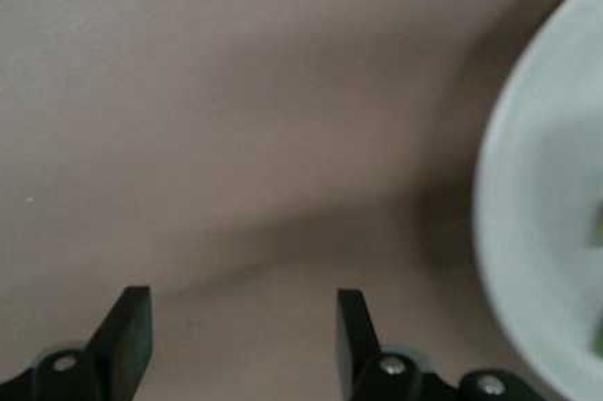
end-effector offset to the beige plate located at column 500, row 190: 9.1 cm to the right, 3.2 cm up, 3.3 cm forward.
